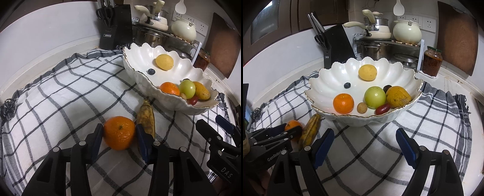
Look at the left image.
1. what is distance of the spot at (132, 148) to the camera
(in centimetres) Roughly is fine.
13
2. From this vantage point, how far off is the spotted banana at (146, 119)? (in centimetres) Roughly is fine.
14
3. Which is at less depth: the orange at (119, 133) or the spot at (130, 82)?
orange at (119, 133)
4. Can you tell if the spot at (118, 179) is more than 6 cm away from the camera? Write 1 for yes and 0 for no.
1
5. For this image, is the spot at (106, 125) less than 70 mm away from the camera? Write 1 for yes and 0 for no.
0
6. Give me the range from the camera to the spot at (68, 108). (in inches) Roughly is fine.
6
